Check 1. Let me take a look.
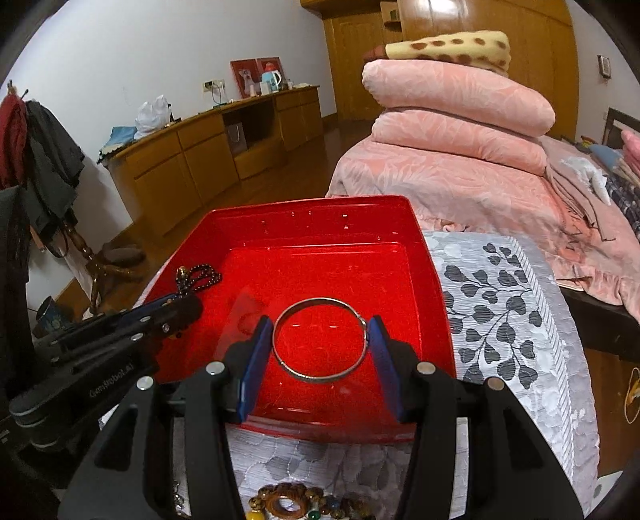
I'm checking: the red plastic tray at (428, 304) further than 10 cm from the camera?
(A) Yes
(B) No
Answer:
(A) Yes
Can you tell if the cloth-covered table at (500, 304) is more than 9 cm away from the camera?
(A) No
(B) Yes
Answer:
(B) Yes
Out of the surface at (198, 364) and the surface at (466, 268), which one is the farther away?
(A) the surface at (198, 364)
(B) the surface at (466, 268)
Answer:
(B) the surface at (466, 268)
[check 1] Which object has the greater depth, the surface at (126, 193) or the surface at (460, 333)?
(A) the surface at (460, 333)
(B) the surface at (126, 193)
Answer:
(B) the surface at (126, 193)
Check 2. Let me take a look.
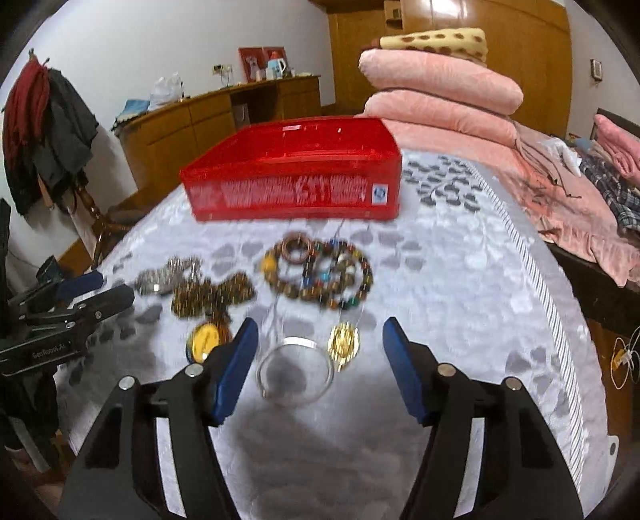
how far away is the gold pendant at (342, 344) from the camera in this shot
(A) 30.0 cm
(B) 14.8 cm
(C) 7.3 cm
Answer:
(B) 14.8 cm
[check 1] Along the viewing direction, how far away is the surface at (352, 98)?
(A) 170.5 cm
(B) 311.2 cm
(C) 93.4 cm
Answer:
(B) 311.2 cm
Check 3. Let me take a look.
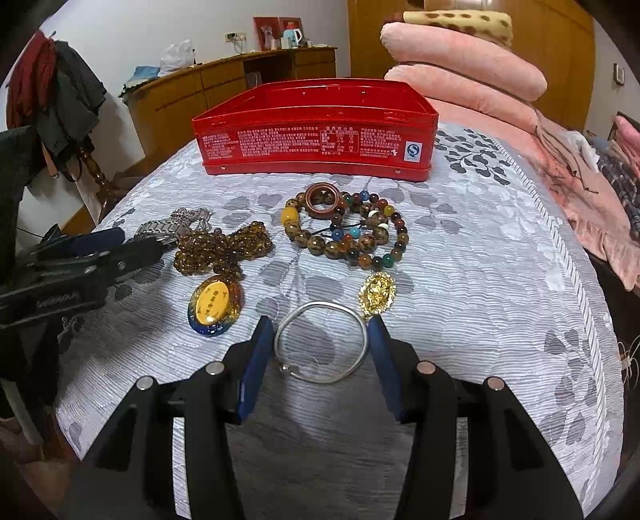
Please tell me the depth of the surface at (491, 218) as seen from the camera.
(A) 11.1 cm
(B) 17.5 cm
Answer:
(B) 17.5 cm
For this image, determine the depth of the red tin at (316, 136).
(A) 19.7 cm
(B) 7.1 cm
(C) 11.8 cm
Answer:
(A) 19.7 cm
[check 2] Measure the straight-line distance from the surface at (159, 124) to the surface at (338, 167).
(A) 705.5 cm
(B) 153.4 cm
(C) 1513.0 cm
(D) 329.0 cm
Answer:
(B) 153.4 cm
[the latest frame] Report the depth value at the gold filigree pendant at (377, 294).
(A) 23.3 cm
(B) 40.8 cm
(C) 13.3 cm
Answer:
(C) 13.3 cm
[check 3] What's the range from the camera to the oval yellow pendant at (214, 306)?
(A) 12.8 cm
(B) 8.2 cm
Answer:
(A) 12.8 cm
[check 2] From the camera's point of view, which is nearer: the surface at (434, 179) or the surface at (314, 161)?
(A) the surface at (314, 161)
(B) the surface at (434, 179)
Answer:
(A) the surface at (314, 161)
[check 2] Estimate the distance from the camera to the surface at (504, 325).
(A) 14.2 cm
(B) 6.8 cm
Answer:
(A) 14.2 cm
